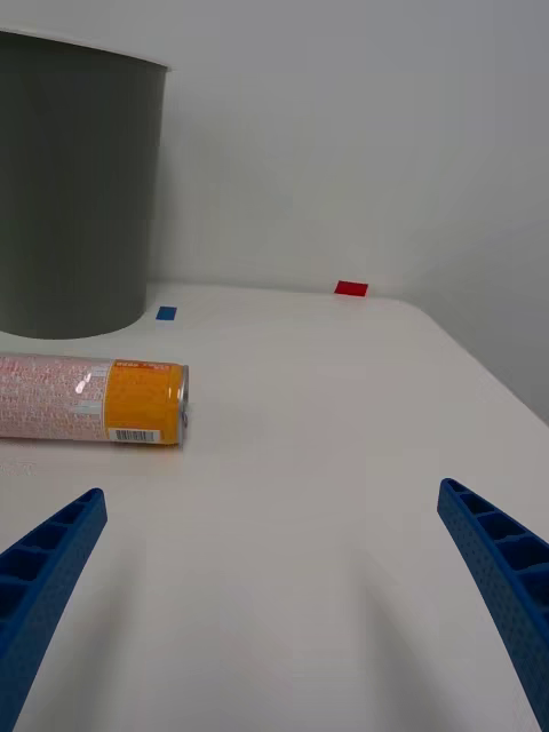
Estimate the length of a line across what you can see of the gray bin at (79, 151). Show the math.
True span ≈ 22.4 cm
Edges: (83, 47), (83, 335)
Span in the image = 335 - 47 = 288 px
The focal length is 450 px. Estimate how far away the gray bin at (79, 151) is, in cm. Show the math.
Distance = focal length × true span / span in the image = 450 × 22.4 / 288 = 35.0 cm
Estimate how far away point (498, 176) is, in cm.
54.5
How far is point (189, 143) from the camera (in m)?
0.497
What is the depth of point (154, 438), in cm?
27.7
